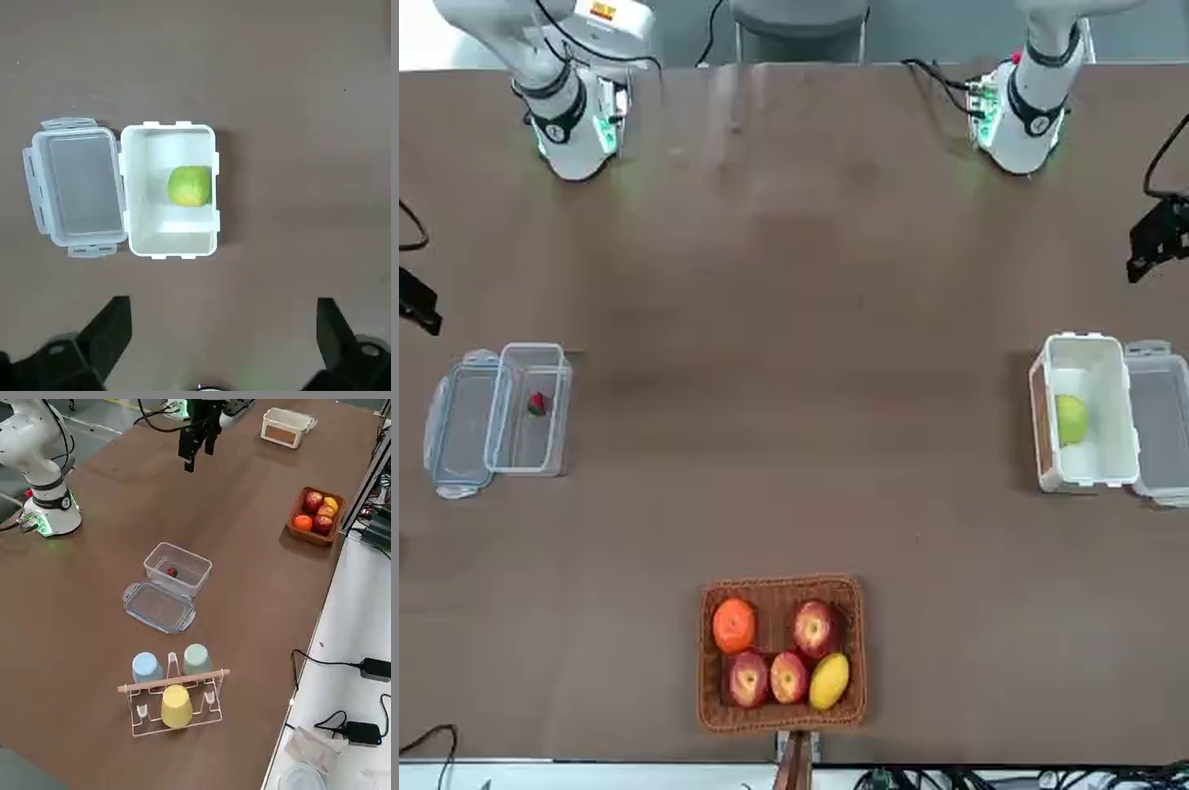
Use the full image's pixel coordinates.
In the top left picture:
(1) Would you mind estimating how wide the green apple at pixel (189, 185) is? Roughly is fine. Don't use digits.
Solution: seventy-four millimetres
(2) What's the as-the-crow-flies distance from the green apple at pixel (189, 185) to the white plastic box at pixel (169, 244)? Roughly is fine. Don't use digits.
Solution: one hundred twenty-five millimetres
